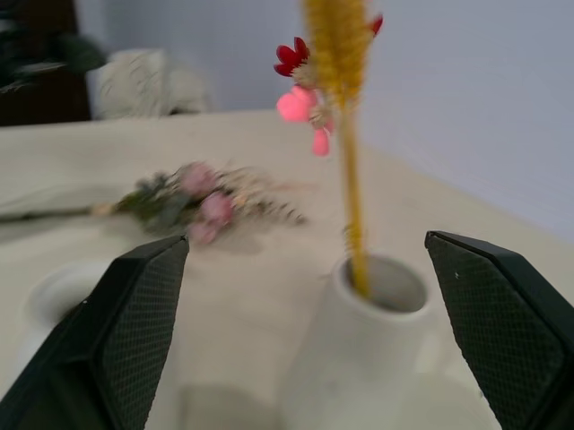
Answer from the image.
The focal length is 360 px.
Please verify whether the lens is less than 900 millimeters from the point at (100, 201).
yes
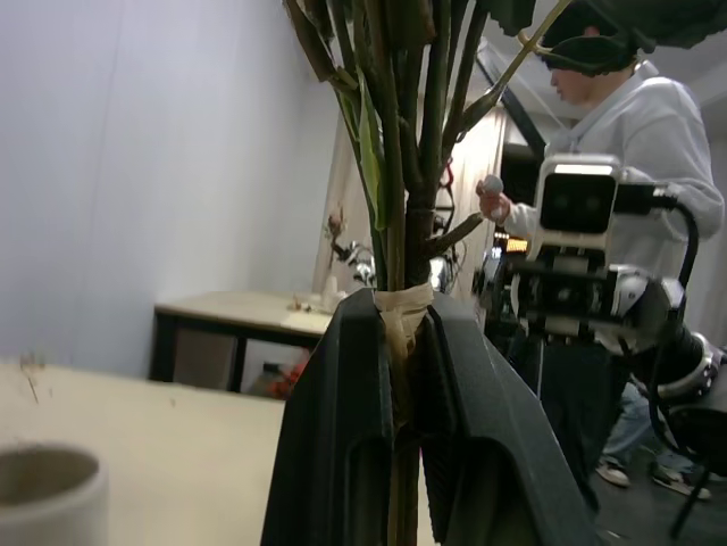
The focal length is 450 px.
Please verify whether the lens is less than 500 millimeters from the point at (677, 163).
no
